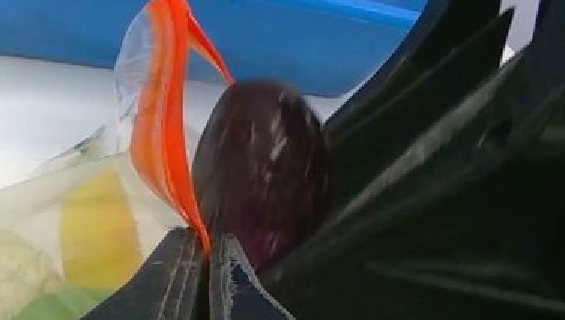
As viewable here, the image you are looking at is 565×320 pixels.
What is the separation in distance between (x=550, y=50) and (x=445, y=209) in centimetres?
4.1

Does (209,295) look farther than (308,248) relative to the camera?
No

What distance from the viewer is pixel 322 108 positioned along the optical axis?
1.851 feet

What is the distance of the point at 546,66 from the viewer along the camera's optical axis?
0.14m

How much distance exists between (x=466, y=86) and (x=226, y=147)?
0.08m

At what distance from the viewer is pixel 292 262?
16.8cm

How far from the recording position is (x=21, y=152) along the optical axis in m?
0.41

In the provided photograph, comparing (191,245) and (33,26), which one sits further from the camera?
(33,26)

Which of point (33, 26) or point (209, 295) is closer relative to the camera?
point (209, 295)

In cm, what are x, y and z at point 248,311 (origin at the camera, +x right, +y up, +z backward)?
(-0.5, -2.2, -9.5)

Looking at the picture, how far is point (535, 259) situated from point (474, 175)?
3.1 cm

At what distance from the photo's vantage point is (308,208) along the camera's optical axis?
7.42 inches

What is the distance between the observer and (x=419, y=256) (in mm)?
160

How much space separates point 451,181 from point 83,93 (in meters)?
0.36

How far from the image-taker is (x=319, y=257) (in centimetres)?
16.3

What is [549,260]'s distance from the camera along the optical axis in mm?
158

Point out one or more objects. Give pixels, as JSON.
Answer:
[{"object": "red-orange zipper", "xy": [158, 113]}]

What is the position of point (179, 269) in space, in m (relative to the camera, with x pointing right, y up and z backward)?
(-0.018, -0.019, -0.114)
